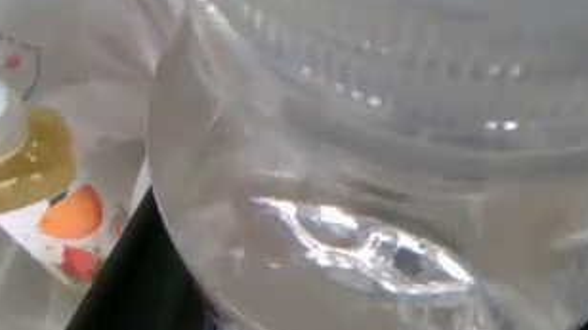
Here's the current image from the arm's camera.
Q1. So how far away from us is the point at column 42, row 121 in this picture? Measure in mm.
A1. I'd say 341 millimeters.

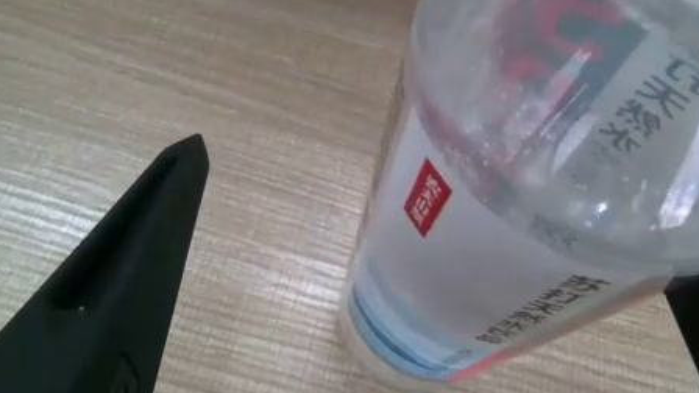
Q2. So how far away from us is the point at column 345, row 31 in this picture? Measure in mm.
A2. I'd say 253 millimeters.

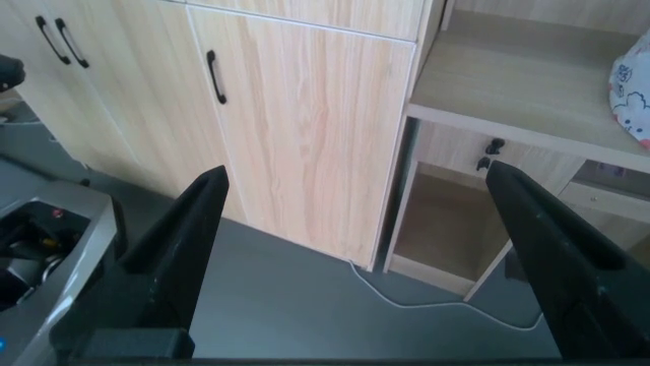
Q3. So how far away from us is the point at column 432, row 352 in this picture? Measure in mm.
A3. I'd say 994 millimeters.

